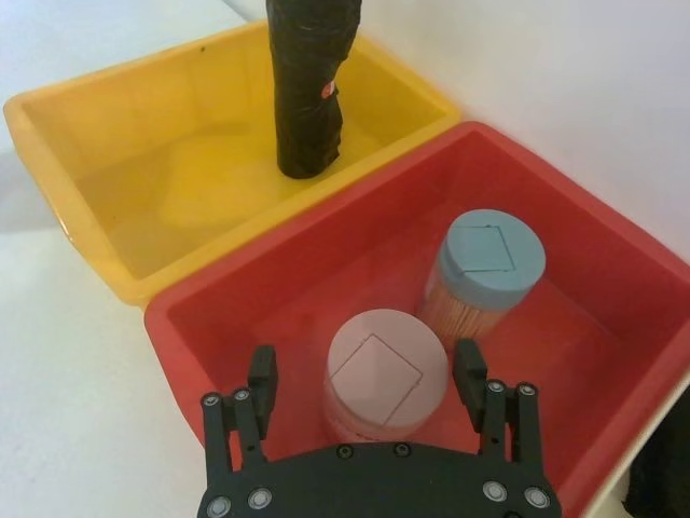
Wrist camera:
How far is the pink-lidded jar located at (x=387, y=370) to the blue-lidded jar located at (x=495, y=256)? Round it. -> 8 cm
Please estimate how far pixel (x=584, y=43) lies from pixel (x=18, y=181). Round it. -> 38 cm
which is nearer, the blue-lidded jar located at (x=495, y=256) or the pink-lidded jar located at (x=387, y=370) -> The pink-lidded jar
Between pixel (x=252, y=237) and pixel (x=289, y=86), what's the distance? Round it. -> 10 cm
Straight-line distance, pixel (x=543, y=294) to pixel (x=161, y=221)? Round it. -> 27 cm
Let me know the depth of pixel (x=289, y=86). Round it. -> 26 cm
